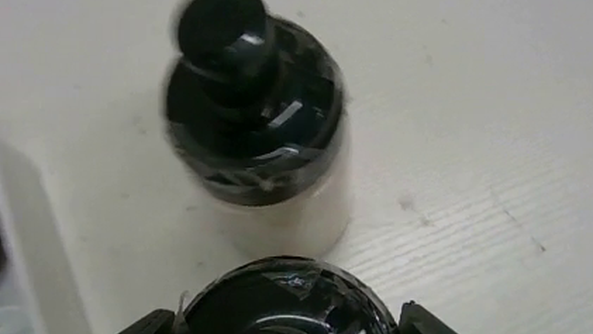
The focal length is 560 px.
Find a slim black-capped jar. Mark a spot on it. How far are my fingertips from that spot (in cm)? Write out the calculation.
Where the fingertips would meet: at (288, 320), depth ≈ 14.9 cm
Slim black-capped jar: at (255, 96), depth ≈ 15.3 cm
Ahead = object depth - fingertip depth = 15.3 - 14.9 = 0.4 cm
Right of the fingertips ≈ -0.9 cm
Down from the fingertips ≈ -6.1 cm
Distance = √(ahead² + right² + down²) = √(0.4² + (-0.9)² + (-6.1)²) = 6.2 cm
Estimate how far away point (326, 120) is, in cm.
16.7
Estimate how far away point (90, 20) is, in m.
0.31
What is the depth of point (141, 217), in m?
0.28
